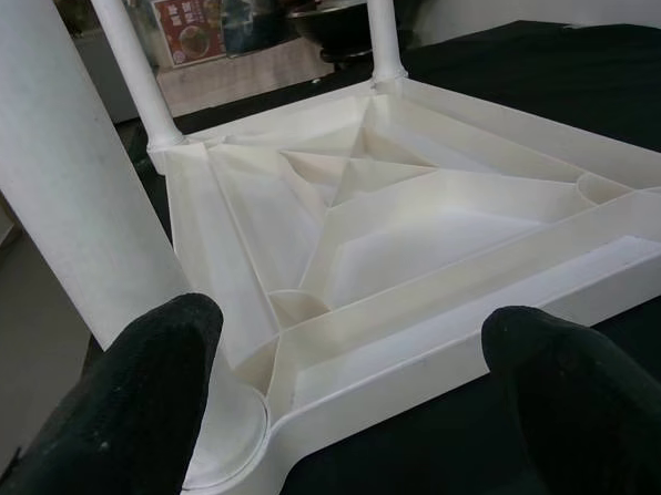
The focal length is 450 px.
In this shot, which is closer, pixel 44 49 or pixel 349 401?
pixel 44 49

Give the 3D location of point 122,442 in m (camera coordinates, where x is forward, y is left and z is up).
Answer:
(0.061, 0.028, -0.026)

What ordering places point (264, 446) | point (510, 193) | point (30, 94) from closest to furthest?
1. point (30, 94)
2. point (264, 446)
3. point (510, 193)

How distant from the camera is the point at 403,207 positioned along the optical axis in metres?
0.348

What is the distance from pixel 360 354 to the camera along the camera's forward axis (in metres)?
0.232

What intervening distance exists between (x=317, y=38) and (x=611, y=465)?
45.97 inches

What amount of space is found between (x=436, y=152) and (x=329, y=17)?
2.428ft

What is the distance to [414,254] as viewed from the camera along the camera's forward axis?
313mm

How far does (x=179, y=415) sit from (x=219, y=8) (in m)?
1.339

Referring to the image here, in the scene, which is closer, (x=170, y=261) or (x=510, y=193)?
(x=170, y=261)

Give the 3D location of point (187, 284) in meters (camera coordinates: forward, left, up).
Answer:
(0.137, 0.043, -0.011)

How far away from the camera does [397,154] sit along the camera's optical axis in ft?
1.428

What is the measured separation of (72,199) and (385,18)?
0.552 metres

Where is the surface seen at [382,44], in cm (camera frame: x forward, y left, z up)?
(58.8, -6.7, 26.4)

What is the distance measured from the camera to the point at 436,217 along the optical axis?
1.128ft

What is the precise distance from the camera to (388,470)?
0.623 ft

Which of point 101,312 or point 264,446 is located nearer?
point 101,312

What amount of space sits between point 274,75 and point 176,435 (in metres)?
1.334

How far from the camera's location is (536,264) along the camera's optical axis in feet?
0.827

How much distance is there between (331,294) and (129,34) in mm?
388

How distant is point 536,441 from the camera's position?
8.2cm

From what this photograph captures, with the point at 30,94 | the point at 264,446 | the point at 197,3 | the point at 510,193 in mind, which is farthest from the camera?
the point at 197,3

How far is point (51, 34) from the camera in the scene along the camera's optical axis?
10.0cm
